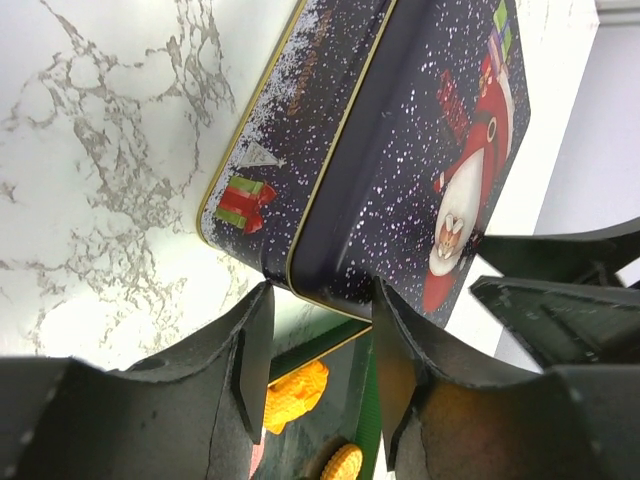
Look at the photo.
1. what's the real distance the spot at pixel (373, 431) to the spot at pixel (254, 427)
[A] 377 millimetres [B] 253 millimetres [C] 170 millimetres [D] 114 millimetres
B
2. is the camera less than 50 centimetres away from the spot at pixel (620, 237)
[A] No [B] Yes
B
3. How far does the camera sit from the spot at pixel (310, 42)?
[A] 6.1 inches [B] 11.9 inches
A
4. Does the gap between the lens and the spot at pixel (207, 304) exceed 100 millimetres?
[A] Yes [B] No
A
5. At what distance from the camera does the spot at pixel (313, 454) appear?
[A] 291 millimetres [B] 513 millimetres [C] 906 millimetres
A
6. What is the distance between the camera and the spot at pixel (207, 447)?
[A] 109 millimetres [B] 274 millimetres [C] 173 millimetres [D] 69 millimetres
D
